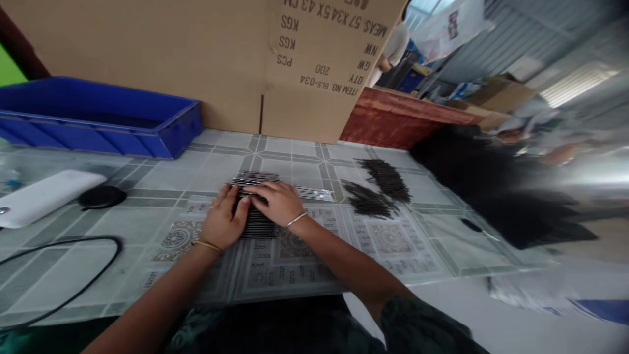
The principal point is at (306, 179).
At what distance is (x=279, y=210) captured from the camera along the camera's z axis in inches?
11.40

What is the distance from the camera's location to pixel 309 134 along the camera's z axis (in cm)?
68.9

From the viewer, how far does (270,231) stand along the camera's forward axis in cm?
35.6

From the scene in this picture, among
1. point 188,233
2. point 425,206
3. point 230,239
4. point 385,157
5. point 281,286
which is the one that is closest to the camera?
point 230,239

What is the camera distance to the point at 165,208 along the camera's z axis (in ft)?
1.121

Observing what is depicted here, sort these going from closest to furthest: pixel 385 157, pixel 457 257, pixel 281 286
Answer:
pixel 281 286
pixel 457 257
pixel 385 157

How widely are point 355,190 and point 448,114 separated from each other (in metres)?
0.656

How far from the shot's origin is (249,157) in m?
0.532

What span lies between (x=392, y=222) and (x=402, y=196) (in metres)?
0.151

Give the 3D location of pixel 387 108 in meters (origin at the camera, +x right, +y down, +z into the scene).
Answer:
(0.336, -0.394, 0.650)

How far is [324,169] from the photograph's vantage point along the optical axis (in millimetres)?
584

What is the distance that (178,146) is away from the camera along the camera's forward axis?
46.0 centimetres

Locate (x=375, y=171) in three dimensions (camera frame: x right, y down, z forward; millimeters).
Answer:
(273, -41, 621)

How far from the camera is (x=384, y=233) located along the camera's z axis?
431 millimetres

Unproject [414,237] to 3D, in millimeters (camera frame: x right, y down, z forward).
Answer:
(308, 223, 446)

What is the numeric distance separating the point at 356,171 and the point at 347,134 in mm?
277

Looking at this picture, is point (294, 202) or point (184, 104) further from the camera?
point (184, 104)

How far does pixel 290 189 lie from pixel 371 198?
31.5cm

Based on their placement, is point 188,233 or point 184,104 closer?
point 188,233

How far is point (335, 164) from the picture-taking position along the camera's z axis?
62.7 cm

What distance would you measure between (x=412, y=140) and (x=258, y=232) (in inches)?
36.22

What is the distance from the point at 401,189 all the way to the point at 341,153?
31.0 centimetres
